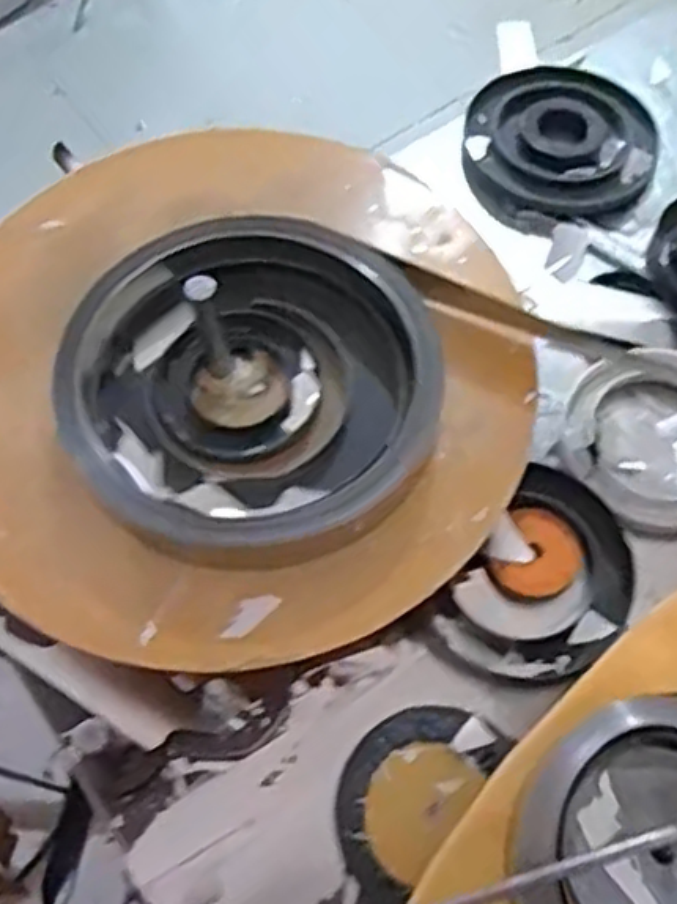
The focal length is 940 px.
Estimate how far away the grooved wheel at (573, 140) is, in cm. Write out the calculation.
Edge pixels: (461, 150), (659, 150)
Real size ≈ 15.9 cm
Size in pixels = 659 − 461 = 198 px
Distance = focal length × real size / size in pixels = 940 × 15.9 / 198 = 75.5 cm
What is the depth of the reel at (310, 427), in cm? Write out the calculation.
Edge pixels: (51, 393), (443, 390)
Real size ≈ 24.4 cm
Size in pixels = √((443 − 51)² + (393 − 390)²) = 392 px
Distance = focal length × real size / size in pixels = 940 × 24.4 / 392 = 58.5 cm
